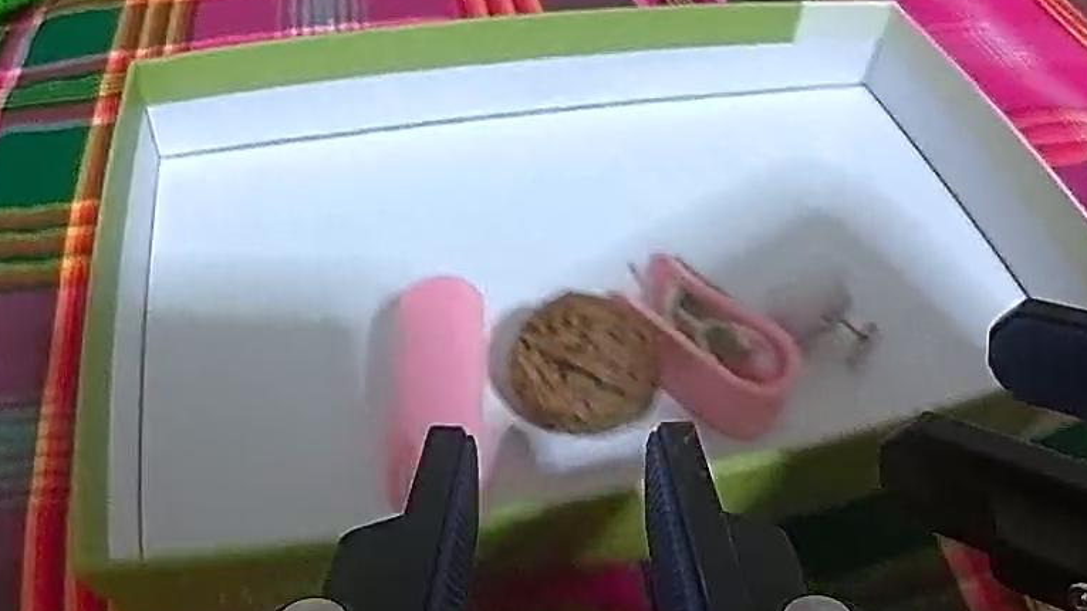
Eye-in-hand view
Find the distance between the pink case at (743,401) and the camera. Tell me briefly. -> Roughly 17.9 cm from the viewpoint.
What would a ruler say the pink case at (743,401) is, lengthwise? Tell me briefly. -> Looks like 3.7 cm.
